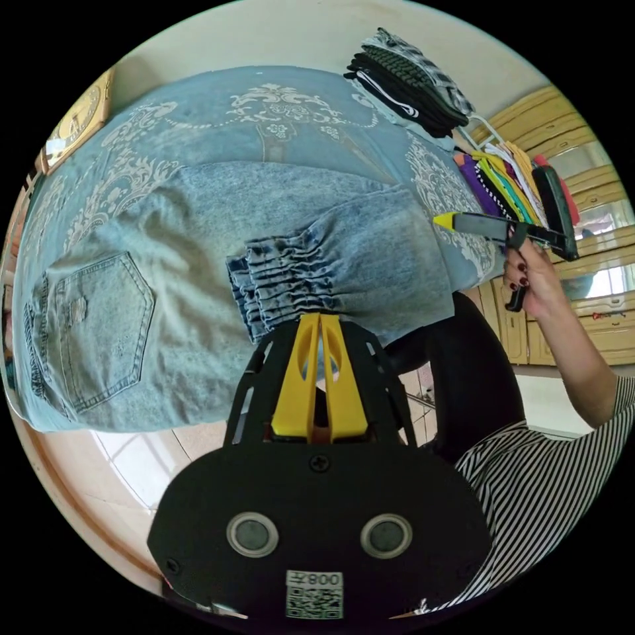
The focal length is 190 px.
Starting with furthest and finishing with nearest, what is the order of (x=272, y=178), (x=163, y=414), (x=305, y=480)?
(x=272, y=178)
(x=163, y=414)
(x=305, y=480)

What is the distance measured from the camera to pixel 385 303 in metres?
0.28

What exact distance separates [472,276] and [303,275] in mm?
515

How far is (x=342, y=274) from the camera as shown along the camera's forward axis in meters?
0.25

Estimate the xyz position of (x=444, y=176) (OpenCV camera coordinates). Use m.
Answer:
(0.441, -0.517, 0.440)

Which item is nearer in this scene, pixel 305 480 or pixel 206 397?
pixel 305 480

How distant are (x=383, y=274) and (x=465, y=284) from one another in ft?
1.08

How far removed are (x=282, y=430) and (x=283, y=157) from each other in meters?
0.43

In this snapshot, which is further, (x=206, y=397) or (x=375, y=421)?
(x=206, y=397)

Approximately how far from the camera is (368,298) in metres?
0.27

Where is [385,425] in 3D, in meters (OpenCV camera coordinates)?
(0.025, 0.039, 0.062)

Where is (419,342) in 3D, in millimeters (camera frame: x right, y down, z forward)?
(278, 52, 475)

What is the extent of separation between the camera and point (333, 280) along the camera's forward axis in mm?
242

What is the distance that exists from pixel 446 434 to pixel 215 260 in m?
0.57

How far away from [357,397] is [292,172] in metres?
0.34

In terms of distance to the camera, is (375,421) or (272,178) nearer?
(375,421)

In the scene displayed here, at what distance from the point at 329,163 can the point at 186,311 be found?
38.8cm

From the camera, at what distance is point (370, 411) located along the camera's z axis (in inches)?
2.65

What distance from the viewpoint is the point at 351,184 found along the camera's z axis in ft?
0.95

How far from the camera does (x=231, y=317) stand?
0.22 metres

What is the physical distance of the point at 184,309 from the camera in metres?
0.20

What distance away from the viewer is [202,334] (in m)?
0.20

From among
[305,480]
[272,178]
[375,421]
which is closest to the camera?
[305,480]
